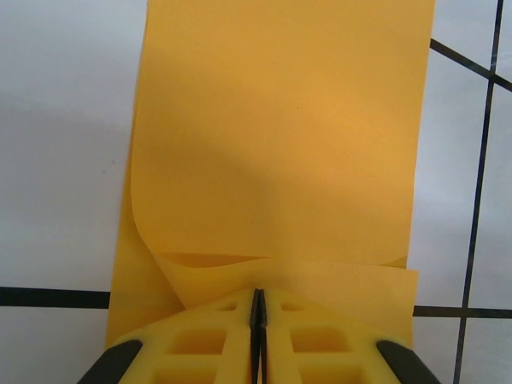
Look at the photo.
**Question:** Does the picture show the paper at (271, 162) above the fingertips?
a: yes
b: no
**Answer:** a

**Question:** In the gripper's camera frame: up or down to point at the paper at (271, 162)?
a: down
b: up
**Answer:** b

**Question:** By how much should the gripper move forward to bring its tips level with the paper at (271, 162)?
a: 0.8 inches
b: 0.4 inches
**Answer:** a

